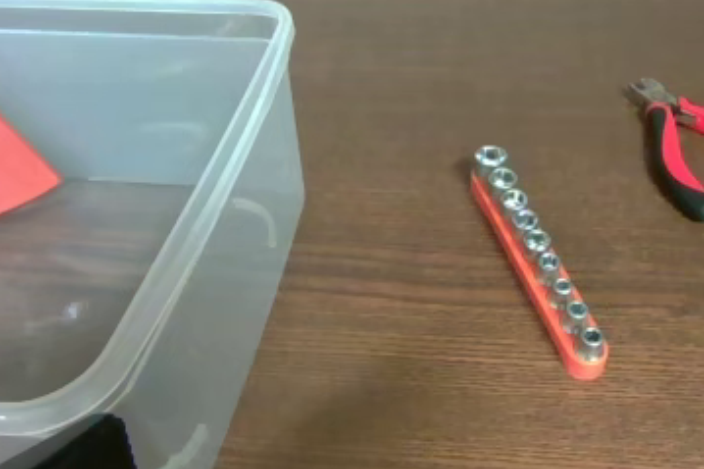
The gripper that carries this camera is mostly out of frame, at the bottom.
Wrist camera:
Q1. gripper has to go right for the container at (x=73, y=311)? Answer yes or no.
A1. no

Q2. What is the current distance between the fingertips and the orange socket rail at (x=583, y=369)?
A2. 16.1 cm

Q3. In the direction the gripper is pointing, how far off is the container at (x=73, y=311)?
A3. 16.4 cm

